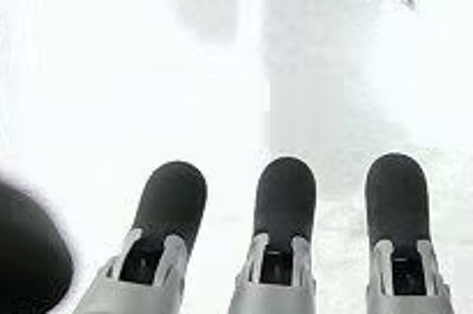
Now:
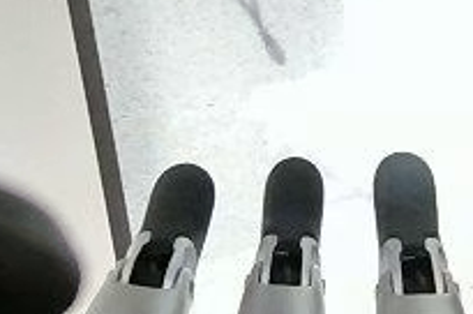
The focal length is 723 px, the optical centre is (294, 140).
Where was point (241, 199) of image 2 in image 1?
[90, 102]
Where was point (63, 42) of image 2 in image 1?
out of view
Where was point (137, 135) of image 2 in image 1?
out of view
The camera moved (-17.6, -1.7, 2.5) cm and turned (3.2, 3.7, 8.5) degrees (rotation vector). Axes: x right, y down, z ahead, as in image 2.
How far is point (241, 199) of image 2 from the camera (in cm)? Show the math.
Match in image 1: (90, 102)
Lens distortion: small
Corrected for the turn = (90, 102) rotated by (-3.2, -3.7, -8.5) degrees = (38, 177)
Parallax in x = 38 - 241 = -203 px
Pixels from centre = 38 - 294 = -256 px
Depth = (focal length * move right - pixels from centre * move ahead) / parallax = (723 * (-17.6) - (-256) * 2.5) / (-203) = (-12724.8 - (-640)) / (-203) = -12084.8 / (-203) = 59.5 cm
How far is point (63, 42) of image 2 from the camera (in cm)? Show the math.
Match in image 1: out of view, so can't triangulate
Depth: about 48.0 cm
